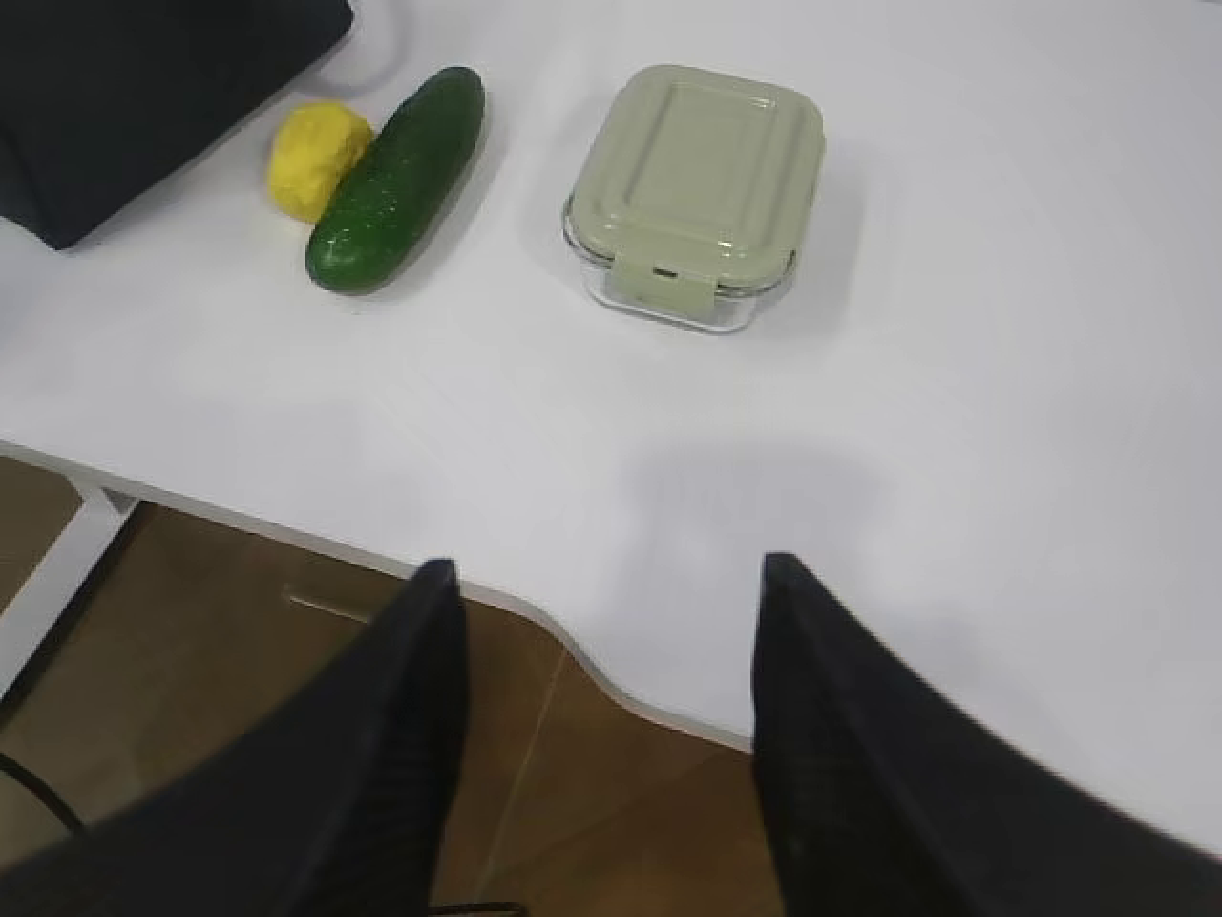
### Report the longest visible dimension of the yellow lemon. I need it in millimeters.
62 mm

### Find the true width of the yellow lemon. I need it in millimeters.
37 mm

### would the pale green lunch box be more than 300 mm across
no

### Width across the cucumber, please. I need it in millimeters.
43 mm

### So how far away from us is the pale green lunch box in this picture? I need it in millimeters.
433 mm

